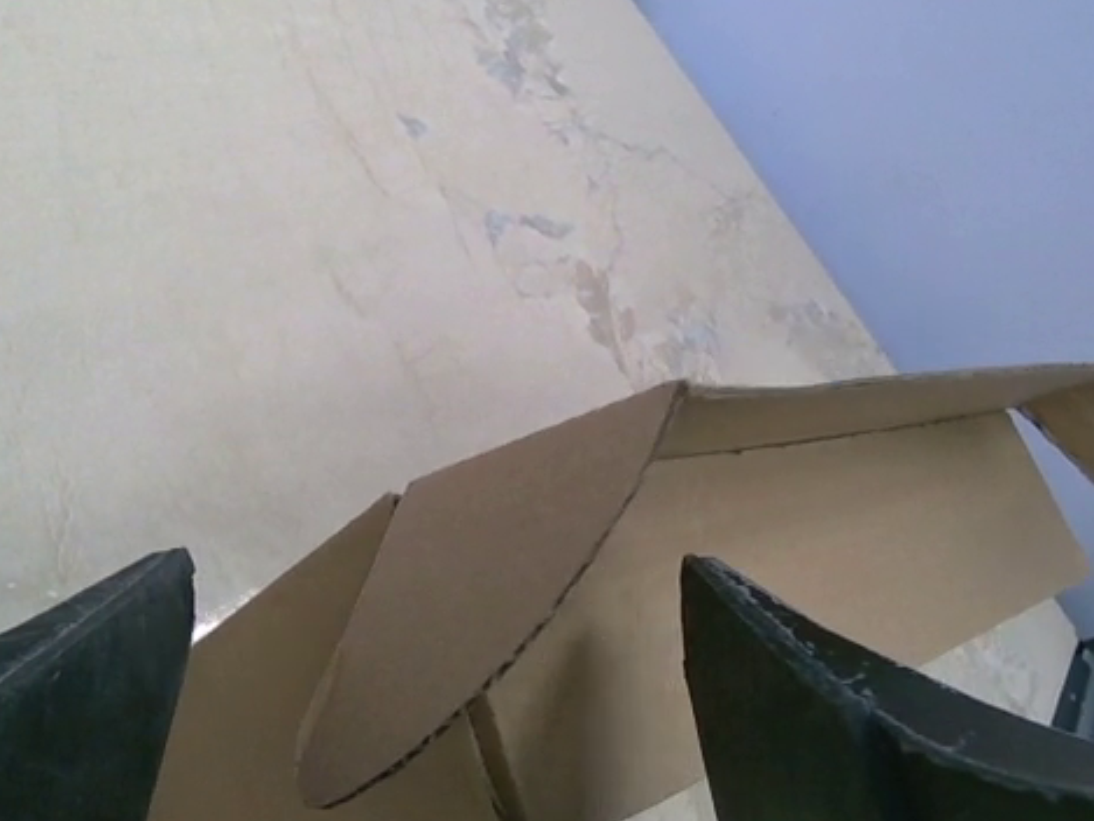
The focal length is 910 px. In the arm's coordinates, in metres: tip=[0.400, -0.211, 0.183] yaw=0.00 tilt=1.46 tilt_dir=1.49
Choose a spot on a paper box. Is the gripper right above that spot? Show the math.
Paper box: at (456, 679)
Going straight down, the gripper lands at: (433, 574)
Error right in the picture ≈ -0.015 m (measured in the arm's xy plane; from this camera angle, the point appears right of the landing spot)
Error up in the picture ≈ -0.028 m
Picture right, in the arm's axes = (cos(yaw), sin(yaw)) = (cos(0.00), sin(0.00)) = (1.000, 0.000)
Picture up, in the arm's axes = (-sin(yaw), cos(yaw)) = (0.000, 1.000)
Move = error right × picture right + error up × picture up = -0.015 × (1.000, 0.000) + (-0.028) × (0.000, 1.000) = (-0.015, -0.028) m
New position = tip + move = (0.400, -0.211) + (-0.015, -0.028) = (0.385, -0.239) m
Length of the move = √((-0.015)² + (-0.028)²) = 0.032 m
Lined up (within 0.02 m)? 0.032 ≥ 0.02, so no
